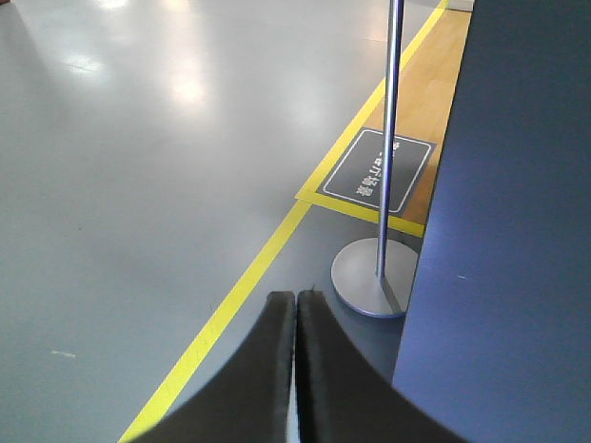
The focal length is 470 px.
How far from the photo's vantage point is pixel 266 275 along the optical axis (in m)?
1.38

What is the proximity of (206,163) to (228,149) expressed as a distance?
0.11m

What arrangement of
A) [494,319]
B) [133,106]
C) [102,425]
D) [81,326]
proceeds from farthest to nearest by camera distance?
[133,106]
[81,326]
[102,425]
[494,319]

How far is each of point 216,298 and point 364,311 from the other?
41.2 cm

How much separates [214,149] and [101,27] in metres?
1.57

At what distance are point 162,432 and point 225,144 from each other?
1.86 meters

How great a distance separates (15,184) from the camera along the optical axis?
177.1 centimetres

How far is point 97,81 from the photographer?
233.1 cm

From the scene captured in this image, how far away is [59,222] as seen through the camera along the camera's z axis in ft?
5.28

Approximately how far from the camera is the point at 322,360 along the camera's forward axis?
85 millimetres

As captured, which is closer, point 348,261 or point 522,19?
point 522,19

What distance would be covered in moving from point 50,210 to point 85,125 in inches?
21.48

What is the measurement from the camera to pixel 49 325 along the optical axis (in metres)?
1.31

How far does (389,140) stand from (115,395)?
2.866 feet

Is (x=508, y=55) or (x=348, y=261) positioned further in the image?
(x=348, y=261)

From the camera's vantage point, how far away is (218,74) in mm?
2305

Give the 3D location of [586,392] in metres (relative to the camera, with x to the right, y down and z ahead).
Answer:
(0.420, 0.247, 0.694)

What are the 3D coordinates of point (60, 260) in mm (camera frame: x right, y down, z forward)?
(-727, 122, 1482)

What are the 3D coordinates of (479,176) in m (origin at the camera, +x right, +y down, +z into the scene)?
(0.211, -0.052, 0.545)

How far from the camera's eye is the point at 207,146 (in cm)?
187.2

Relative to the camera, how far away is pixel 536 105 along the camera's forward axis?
1.522 ft

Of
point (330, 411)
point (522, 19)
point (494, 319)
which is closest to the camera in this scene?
point (330, 411)

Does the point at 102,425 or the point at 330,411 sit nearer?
the point at 330,411
